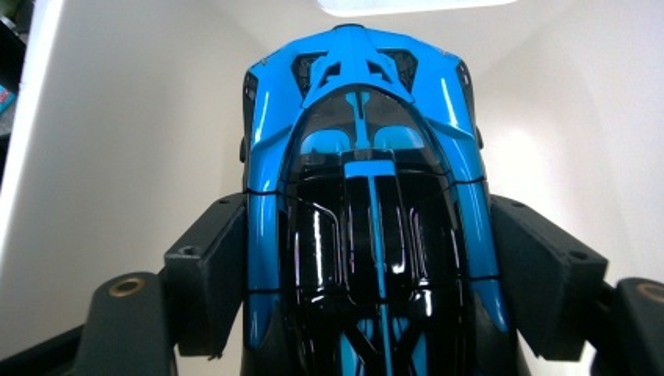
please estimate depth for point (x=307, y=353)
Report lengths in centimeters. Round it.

Maybe 8 cm.

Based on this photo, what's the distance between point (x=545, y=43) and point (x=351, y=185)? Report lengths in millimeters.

Roughly 218 mm.

